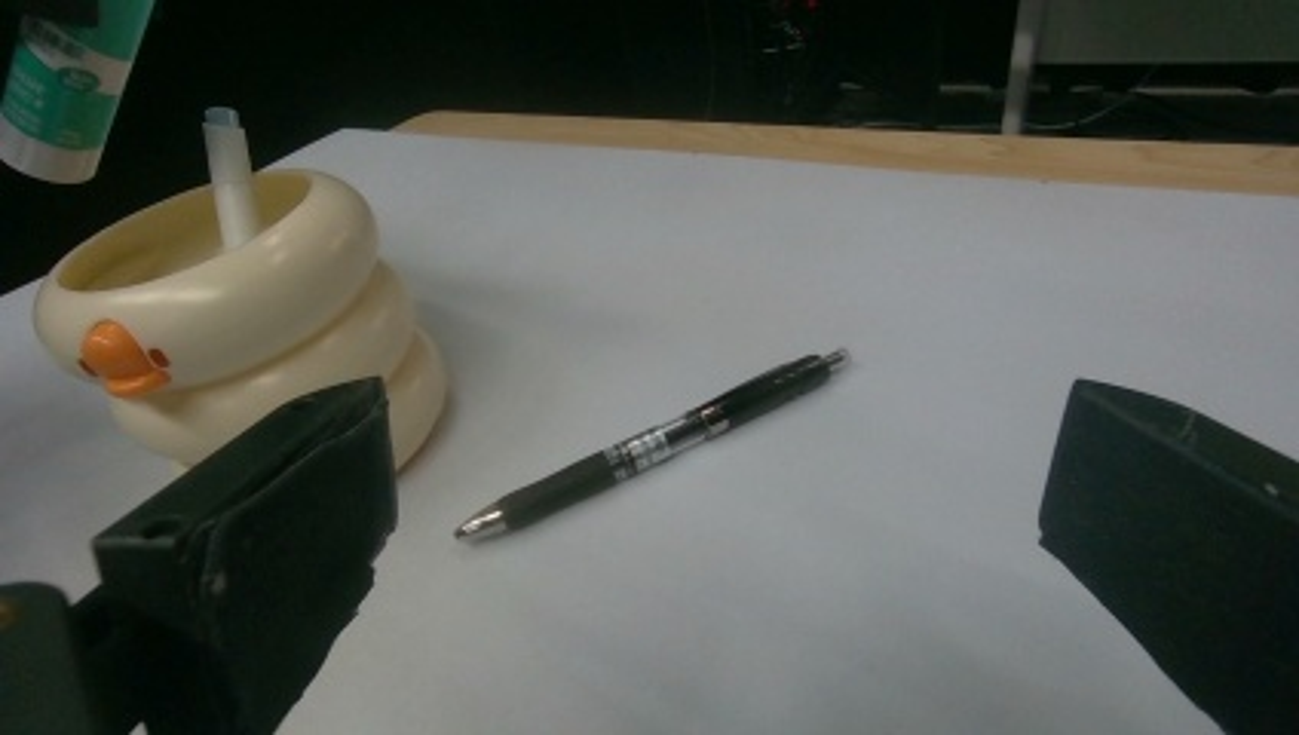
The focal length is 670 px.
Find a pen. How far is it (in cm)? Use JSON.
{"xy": [801, 375], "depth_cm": 23.8}
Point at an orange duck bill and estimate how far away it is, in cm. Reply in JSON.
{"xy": [133, 375], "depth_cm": 18.1}
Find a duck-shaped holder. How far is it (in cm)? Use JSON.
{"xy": [209, 329], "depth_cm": 18.4}
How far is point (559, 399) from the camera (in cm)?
26.7
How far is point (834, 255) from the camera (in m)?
0.307
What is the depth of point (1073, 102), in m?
1.612
